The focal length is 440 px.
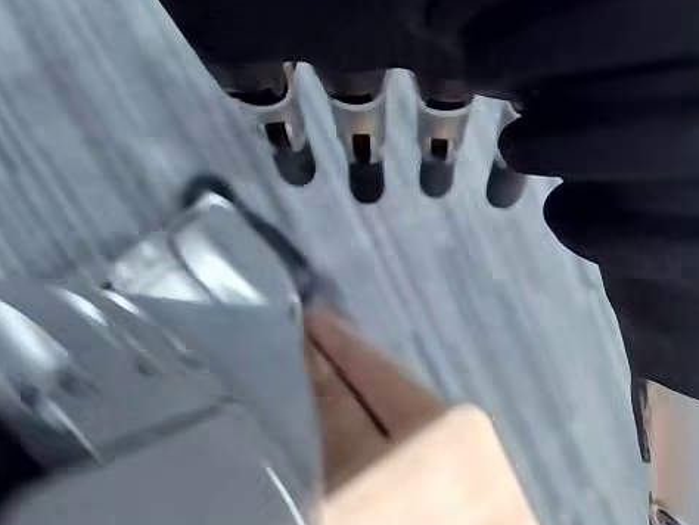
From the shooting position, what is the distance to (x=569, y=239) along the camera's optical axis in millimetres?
70

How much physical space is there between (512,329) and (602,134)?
0.74 metres

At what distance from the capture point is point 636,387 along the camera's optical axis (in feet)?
0.29

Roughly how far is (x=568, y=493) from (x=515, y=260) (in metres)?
0.47

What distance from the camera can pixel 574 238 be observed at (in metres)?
0.07

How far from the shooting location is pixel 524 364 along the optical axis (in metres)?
0.75

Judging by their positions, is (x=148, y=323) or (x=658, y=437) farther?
(x=148, y=323)

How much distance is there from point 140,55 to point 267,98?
1.671 feet

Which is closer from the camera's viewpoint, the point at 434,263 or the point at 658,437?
the point at 658,437

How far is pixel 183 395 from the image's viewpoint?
168 mm

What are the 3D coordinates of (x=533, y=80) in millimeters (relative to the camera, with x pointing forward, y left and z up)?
(59, -25, 25)

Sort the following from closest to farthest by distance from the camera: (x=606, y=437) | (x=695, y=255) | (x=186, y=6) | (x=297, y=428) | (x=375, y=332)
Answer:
(x=695, y=255) → (x=186, y=6) → (x=297, y=428) → (x=375, y=332) → (x=606, y=437)

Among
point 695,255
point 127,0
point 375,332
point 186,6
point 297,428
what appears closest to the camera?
point 695,255

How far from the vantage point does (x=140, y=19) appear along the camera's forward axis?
557mm

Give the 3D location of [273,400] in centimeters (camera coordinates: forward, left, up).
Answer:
(19.4, 3.2, -5.9)

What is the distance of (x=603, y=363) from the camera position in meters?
0.79

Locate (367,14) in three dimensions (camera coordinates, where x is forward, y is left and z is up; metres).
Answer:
(0.075, -0.003, 0.041)

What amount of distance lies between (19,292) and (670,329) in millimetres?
207

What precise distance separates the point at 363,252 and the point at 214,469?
0.52 metres

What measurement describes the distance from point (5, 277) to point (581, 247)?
634mm

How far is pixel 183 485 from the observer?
0.14 meters

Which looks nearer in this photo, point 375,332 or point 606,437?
point 375,332

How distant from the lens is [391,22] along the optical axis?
7.4cm
